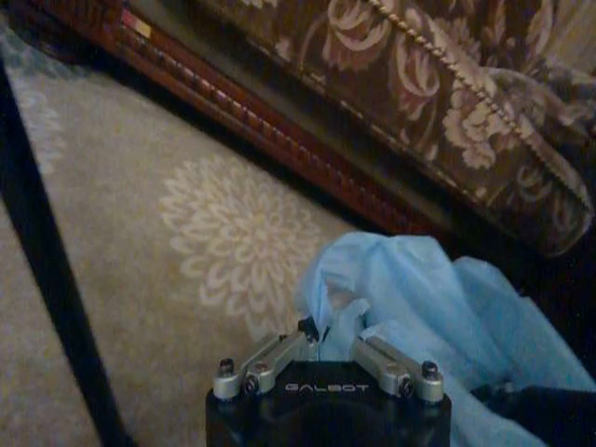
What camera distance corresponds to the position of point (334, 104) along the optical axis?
67.6 centimetres

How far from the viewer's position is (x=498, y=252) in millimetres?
1018

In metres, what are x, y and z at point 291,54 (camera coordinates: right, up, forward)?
(-0.022, 0.261, 0.616)

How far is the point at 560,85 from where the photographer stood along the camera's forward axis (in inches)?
49.79

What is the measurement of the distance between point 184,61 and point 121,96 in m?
0.184

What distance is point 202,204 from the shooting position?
2.188 ft

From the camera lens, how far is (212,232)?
63.7cm

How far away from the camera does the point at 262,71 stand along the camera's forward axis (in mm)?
706

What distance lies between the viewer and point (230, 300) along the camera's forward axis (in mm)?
558

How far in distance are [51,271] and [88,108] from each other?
1.856 feet

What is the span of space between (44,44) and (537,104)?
134.5 cm

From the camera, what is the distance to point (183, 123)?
2.641 ft

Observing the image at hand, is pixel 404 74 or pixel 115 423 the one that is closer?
pixel 115 423

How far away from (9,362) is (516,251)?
1.209 meters

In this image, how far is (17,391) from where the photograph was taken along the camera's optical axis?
324mm

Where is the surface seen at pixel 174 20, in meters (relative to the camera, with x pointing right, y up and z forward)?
(-0.276, 0.332, 0.648)

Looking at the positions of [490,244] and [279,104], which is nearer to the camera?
[279,104]

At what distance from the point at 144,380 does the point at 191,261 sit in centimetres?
18.8

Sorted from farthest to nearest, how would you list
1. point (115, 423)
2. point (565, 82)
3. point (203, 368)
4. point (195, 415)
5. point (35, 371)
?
point (565, 82)
point (203, 368)
point (195, 415)
point (35, 371)
point (115, 423)

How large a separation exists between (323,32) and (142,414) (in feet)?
1.901

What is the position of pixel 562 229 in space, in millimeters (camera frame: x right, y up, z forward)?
(782, -10, 907)

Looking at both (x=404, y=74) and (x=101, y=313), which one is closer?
(x=101, y=313)

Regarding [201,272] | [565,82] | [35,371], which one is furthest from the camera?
[565,82]
